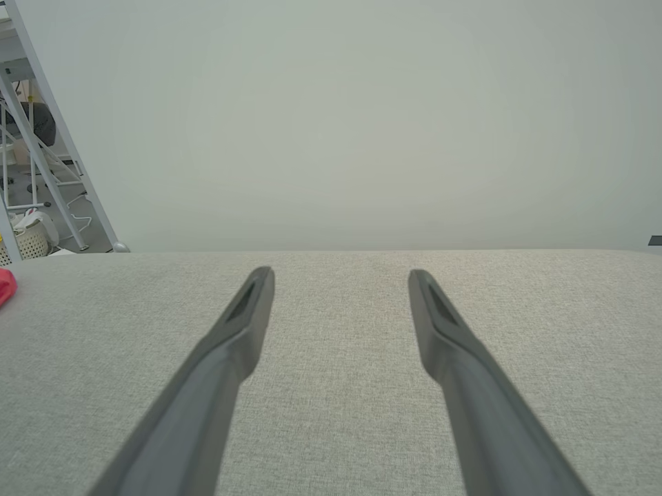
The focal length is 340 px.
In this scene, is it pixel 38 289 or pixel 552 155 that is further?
pixel 552 155

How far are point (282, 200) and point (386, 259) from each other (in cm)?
28.8

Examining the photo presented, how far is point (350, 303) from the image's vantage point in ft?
1.105

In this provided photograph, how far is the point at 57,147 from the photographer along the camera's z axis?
85.75 inches

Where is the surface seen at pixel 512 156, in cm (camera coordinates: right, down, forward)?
(27.3, -13.8, 50.9)

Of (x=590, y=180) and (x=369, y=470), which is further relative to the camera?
(x=590, y=180)

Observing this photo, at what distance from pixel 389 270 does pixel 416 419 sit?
7.26 inches

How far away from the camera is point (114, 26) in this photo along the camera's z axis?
54.0 cm

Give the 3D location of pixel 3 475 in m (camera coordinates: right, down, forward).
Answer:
(-0.224, 0.156, 0.217)

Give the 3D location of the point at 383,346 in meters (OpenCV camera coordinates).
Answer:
(0.044, 0.083, 0.287)

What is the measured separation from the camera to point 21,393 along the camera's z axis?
27.5 centimetres

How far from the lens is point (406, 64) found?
479mm

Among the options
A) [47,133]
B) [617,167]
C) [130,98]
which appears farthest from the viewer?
[47,133]

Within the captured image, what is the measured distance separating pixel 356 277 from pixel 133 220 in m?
0.603

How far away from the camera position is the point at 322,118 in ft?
1.782

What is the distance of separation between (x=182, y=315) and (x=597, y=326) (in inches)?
15.20

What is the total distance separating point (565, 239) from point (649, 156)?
0.160m

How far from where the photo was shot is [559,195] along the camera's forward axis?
523mm

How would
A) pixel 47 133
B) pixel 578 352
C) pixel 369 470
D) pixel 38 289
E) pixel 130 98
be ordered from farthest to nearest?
pixel 47 133, pixel 130 98, pixel 38 289, pixel 578 352, pixel 369 470

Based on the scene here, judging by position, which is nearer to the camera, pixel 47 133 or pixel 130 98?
pixel 130 98

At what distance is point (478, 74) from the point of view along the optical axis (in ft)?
1.531

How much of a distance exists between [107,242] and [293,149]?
1111mm

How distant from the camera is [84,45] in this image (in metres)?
0.567
